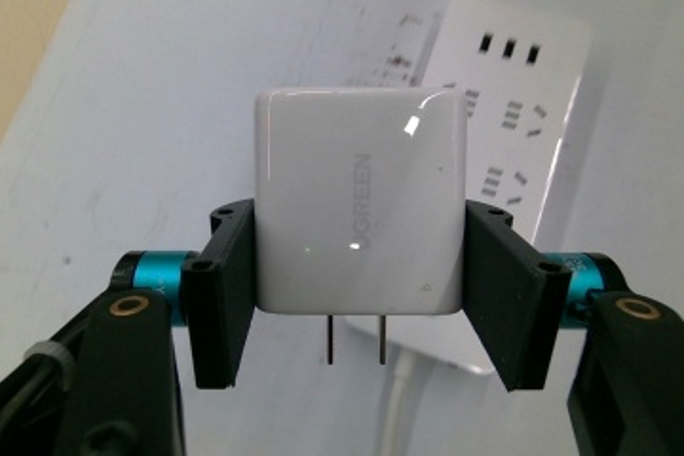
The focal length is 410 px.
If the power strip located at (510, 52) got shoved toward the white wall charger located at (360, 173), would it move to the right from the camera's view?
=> No.
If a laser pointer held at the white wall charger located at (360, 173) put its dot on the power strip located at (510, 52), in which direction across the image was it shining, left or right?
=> Right.
